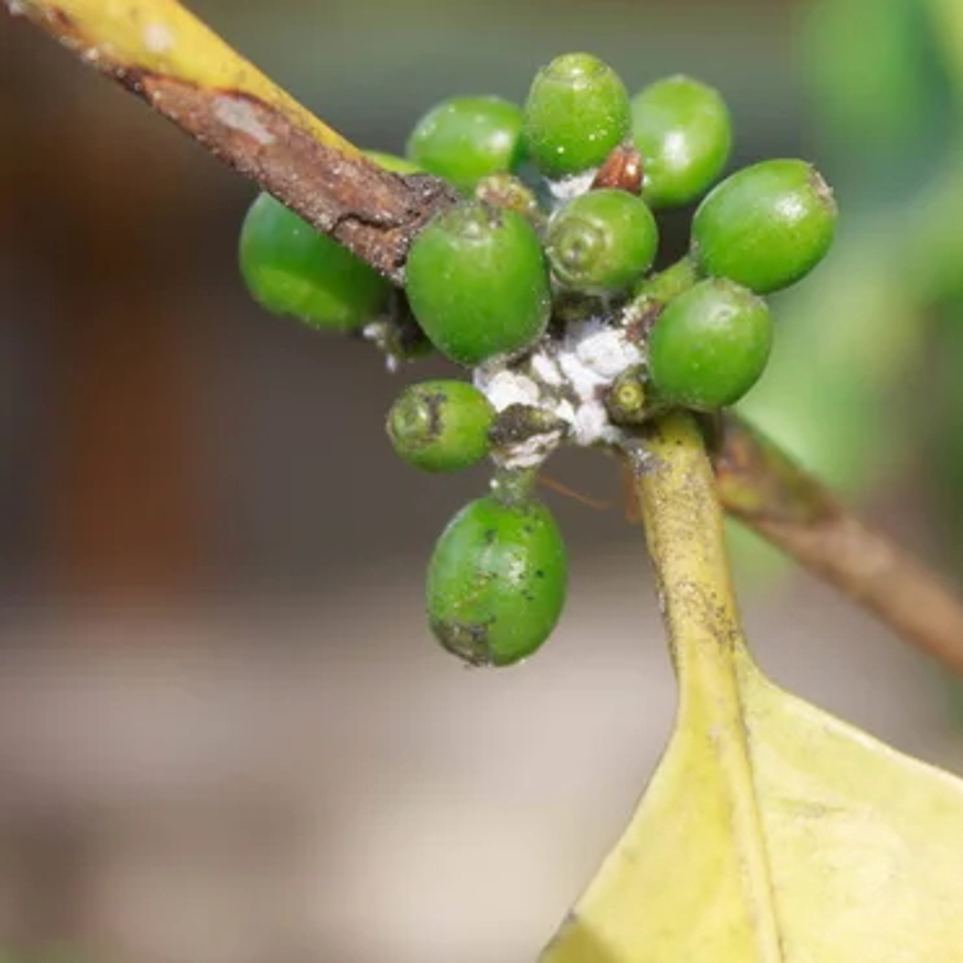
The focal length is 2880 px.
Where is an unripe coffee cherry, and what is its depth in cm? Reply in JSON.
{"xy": [497, 580], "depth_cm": 20.7}
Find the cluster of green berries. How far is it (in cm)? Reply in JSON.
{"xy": [556, 302], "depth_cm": 21.1}
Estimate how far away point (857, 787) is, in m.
0.203
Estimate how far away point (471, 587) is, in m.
0.207
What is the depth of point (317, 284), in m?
0.220
